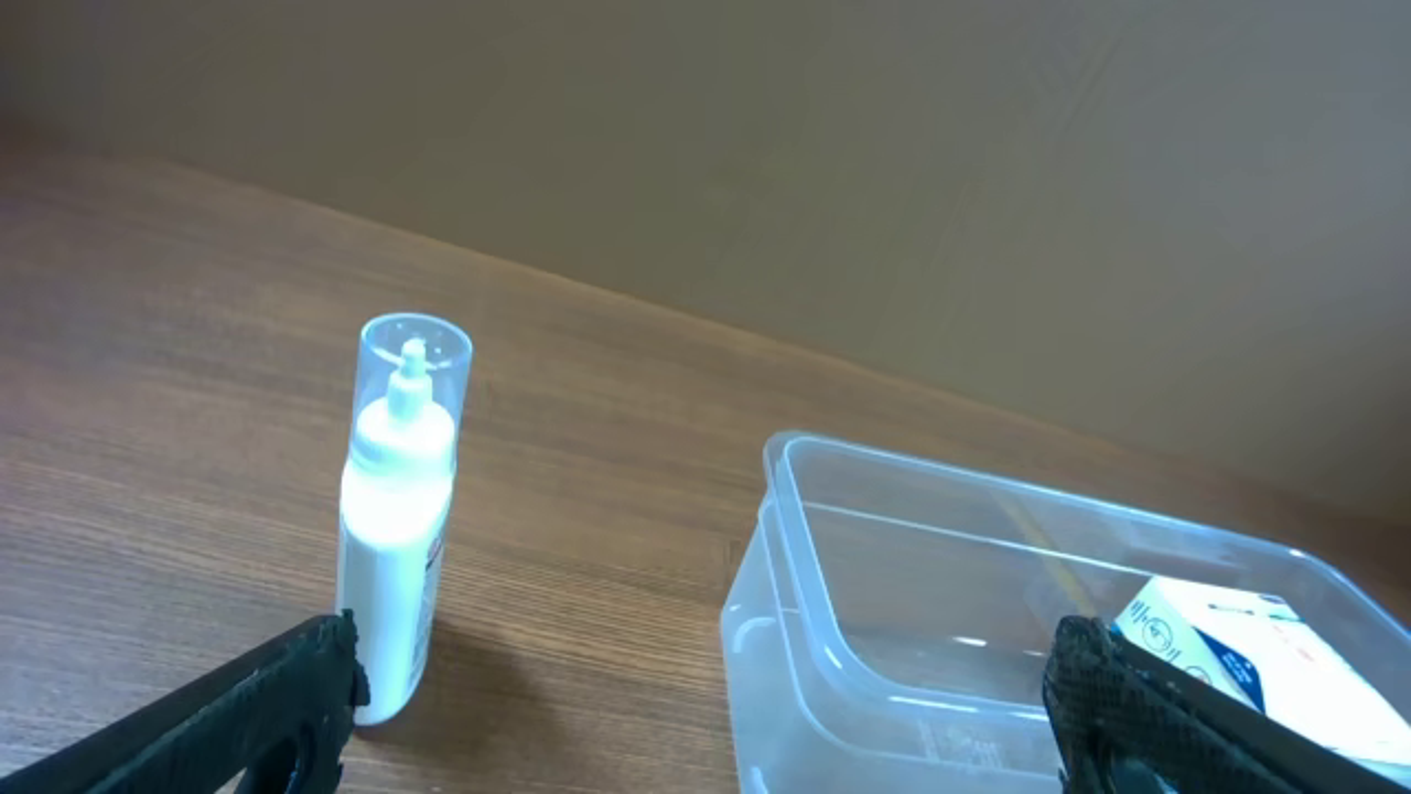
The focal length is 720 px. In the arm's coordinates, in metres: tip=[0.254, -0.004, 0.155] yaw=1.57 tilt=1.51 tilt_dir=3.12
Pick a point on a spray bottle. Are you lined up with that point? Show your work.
Spray bottle: pixel (400, 541)
Spot straight below the gripper: below the image
Gap right in the image ≈ -0.062 m
Gap up in the image ≈ 0.085 m
Image right, in the arm's axes = (cos(yaw), sin(yaw)) = (cos(1.57), sin(1.57)) = (0.001, 1.000)
Image up, in the arm's axes = (-sin(yaw), cos(yaw)) = (-1.000, 0.001)
Move = gap right · image right + gap up · image up = -0.062 · (0.001, 1.000) + 0.085 · (-1.000, 0.001) = (-0.085, -0.062) m
Target = tip + move = (0.254, -0.004) + (-0.085, -0.062) = (0.169, -0.066) m
Length of the move = √((-0.085)² + (-0.062)²) = 0.105 m
Lined up (within 0.02 m)? 0.105 ≥ 0.02, so no
